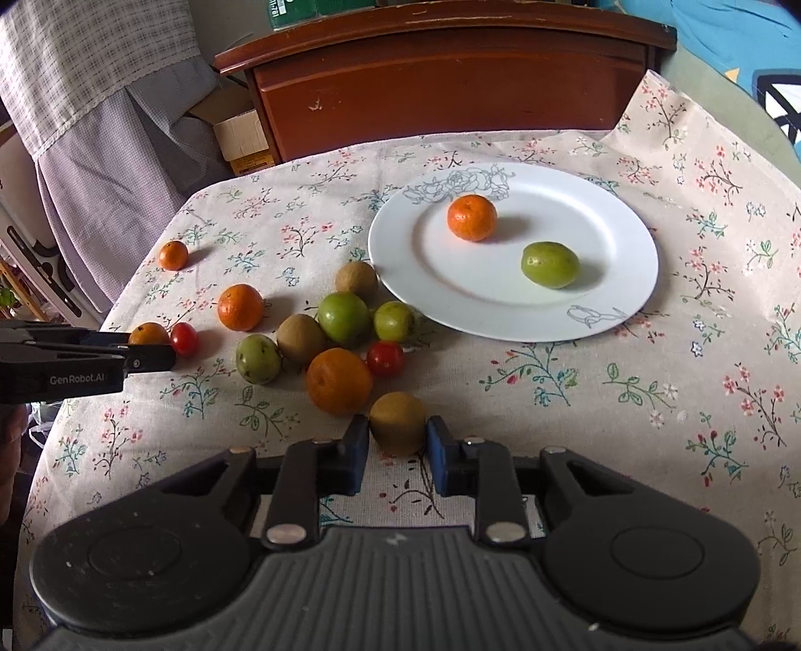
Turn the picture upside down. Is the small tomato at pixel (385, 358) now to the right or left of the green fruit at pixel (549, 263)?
Right.

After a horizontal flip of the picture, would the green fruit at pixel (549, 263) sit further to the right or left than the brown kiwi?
Left.

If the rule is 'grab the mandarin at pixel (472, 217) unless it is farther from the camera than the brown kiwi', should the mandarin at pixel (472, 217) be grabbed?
No.

